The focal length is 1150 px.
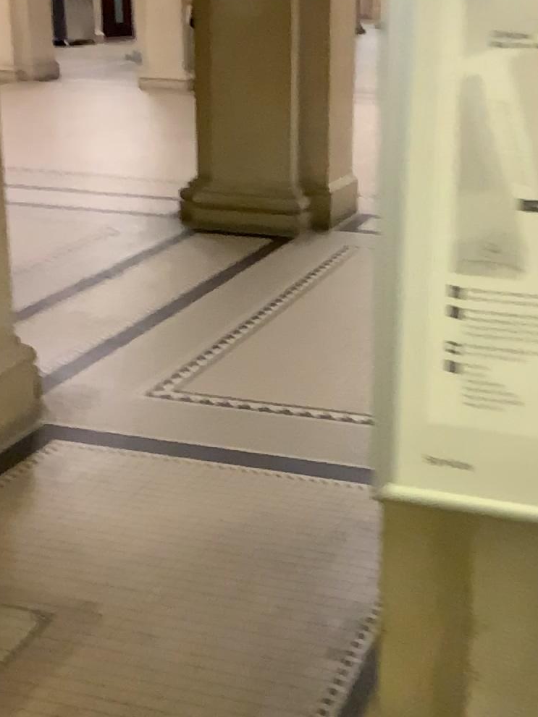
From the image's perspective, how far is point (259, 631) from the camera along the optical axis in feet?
9.23

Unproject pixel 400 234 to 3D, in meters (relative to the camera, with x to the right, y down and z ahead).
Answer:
(0.14, -0.13, 1.24)

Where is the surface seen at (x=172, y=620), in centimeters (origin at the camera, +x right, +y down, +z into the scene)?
(-24, 64, 287)

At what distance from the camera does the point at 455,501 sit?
1303 millimetres

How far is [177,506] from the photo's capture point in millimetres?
3472

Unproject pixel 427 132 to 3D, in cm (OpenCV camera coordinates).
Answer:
(17, -24, 119)

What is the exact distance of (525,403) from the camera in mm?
1234

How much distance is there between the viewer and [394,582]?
1882 millimetres

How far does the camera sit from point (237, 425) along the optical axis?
4071 millimetres

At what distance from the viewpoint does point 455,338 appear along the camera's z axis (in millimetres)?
1243

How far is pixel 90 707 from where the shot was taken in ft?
8.30

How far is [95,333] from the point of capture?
5.01 m
